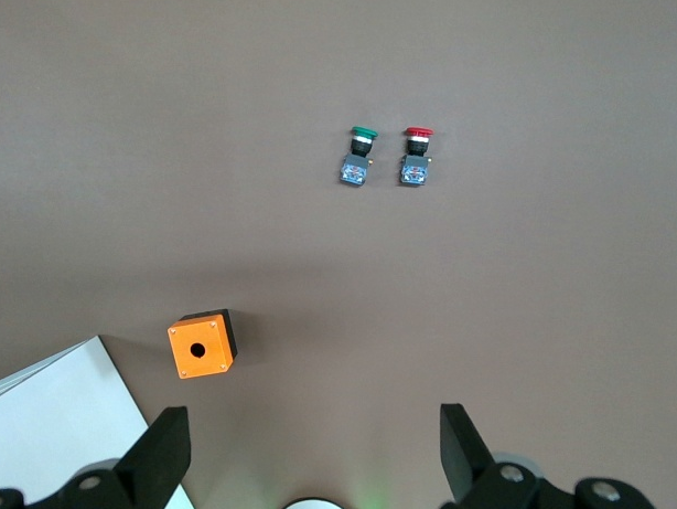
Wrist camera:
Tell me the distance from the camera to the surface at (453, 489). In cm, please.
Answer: Roughly 13.2 centimeters.
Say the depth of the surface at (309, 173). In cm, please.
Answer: Roughly 63.3 centimeters.
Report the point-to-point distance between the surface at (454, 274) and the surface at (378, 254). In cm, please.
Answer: Roughly 12.1 centimeters.
